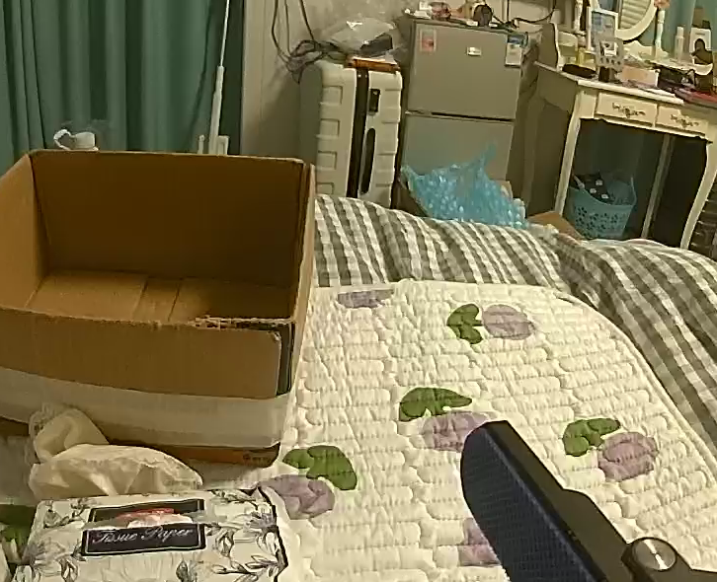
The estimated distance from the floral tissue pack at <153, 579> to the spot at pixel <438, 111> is 185.6 centimeters.
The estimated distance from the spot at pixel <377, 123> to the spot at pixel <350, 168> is 17.0 centimeters.
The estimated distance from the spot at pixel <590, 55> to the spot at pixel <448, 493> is 212.1 centimeters.
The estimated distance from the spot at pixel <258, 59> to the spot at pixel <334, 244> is 177.2 centimeters.
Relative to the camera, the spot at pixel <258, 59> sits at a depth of 211.1 centimeters.
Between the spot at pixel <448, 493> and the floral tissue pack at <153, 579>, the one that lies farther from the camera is the spot at pixel <448, 493>.
